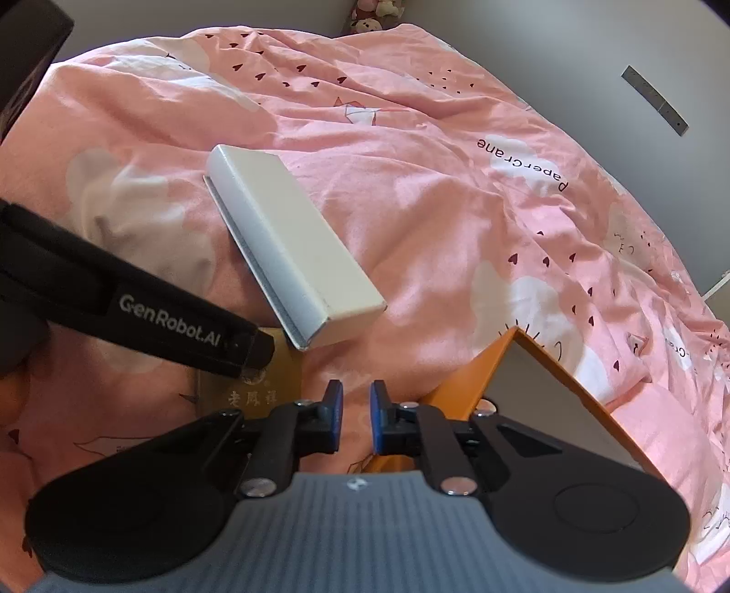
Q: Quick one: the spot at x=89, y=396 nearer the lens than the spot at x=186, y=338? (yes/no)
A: no
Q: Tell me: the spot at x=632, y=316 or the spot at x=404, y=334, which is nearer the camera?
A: spot at x=404, y=334
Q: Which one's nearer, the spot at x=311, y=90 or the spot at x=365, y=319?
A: spot at x=365, y=319
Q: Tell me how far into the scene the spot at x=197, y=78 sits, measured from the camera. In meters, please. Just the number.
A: 0.276
